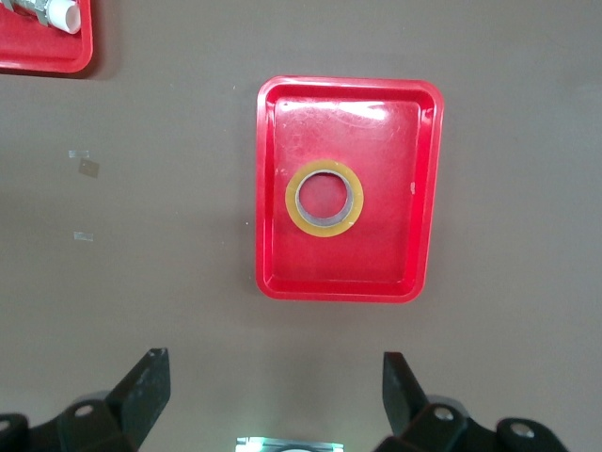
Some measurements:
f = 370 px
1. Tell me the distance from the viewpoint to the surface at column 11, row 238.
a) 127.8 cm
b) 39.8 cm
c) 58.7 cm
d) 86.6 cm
c)
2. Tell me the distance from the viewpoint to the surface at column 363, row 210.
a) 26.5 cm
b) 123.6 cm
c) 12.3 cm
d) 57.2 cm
d)
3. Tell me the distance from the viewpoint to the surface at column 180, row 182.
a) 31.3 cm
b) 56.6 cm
b)
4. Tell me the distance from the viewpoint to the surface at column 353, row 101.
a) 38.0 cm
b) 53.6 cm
b)
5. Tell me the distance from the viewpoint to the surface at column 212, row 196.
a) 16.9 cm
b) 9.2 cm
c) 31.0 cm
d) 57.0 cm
d)
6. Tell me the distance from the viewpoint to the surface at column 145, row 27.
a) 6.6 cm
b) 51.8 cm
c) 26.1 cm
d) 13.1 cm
b)
